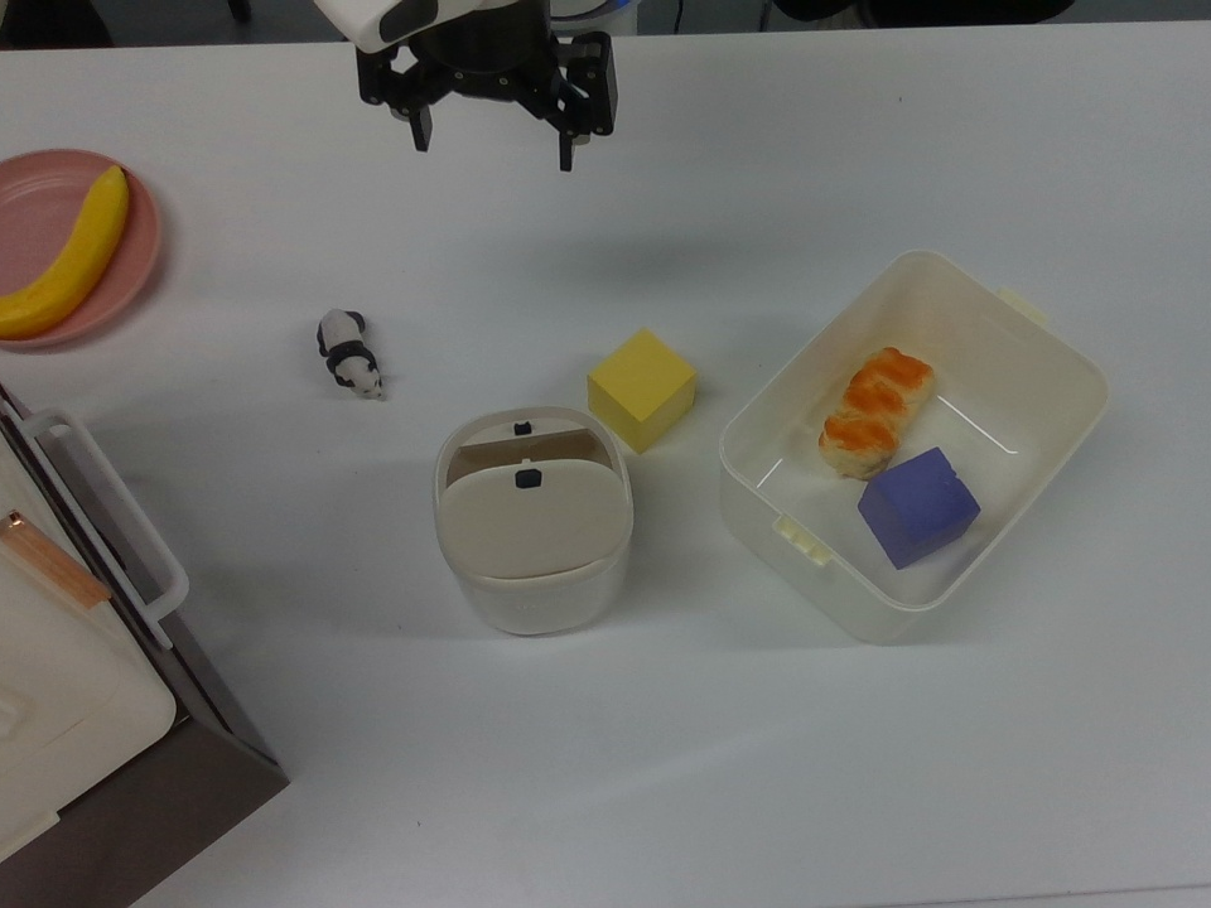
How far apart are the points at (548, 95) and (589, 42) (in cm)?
4.5
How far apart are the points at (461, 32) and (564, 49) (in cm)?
7.6
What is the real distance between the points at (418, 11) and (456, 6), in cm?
1.9
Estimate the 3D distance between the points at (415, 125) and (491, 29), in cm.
13.8
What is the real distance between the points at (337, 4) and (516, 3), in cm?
9.4
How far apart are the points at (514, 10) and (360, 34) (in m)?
0.086
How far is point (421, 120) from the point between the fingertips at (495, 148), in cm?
5.1
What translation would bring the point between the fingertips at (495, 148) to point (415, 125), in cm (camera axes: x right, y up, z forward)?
-4.5, 0.6, -3.0
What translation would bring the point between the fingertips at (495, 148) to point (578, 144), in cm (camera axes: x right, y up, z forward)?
5.5, -0.4, -2.5
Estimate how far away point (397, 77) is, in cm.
68.0
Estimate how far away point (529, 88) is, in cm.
64.8
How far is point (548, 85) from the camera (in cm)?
66.9
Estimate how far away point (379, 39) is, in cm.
53.5
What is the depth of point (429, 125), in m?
0.721
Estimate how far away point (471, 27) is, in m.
0.573
